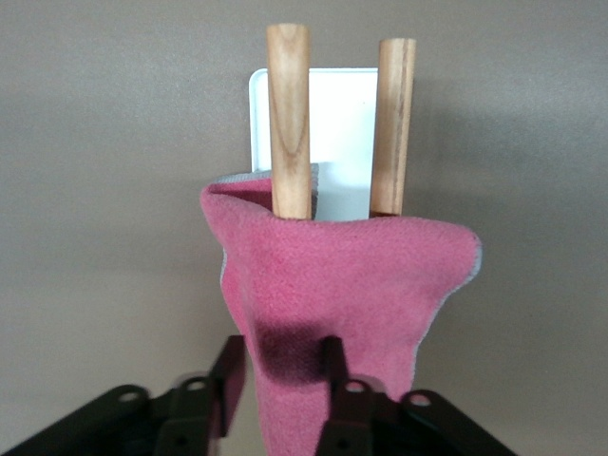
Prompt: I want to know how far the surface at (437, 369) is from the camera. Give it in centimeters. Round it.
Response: Its depth is about 31 cm.

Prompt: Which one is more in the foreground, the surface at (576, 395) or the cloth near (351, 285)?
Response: The cloth near (351, 285) is in front.

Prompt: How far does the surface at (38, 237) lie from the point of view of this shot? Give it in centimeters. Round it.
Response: Close to 29 cm.

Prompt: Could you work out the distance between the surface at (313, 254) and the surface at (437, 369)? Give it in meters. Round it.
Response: Looks like 0.23 m.

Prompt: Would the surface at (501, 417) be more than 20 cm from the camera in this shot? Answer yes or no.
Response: Yes

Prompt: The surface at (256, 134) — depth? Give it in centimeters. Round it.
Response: It's roughly 25 cm from the lens.

